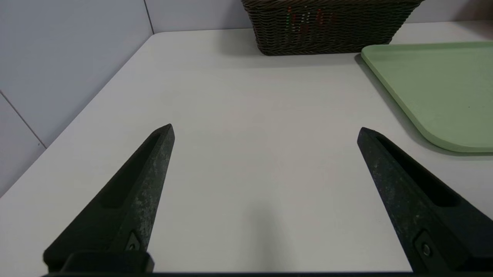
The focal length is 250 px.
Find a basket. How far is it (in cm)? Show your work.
Pixel: (302, 27)
Endpoints: (253, 27), (399, 27)
Apparent size = 399 - 253 = 146 px
Real size ≈ 24.3 cm
Distance from the camera = focal length · real size / apparent size = 250 · 24.3 / 146 = 41.6 cm
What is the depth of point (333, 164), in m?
0.244
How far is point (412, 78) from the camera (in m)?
0.360
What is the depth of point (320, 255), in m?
0.177
